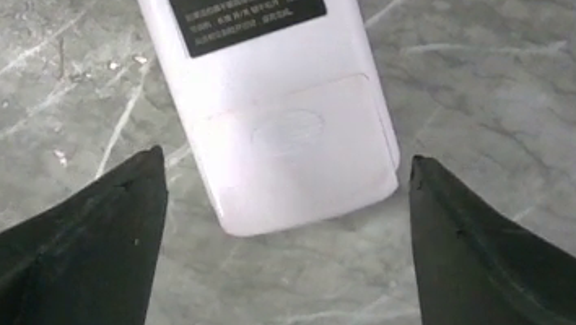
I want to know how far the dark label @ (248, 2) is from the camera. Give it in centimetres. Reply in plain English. I'd estimate 17.5cm.
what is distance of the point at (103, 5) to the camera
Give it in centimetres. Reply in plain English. It's roughly 19.4cm from the lens.
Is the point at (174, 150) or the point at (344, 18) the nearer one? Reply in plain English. The point at (344, 18) is the nearer one.
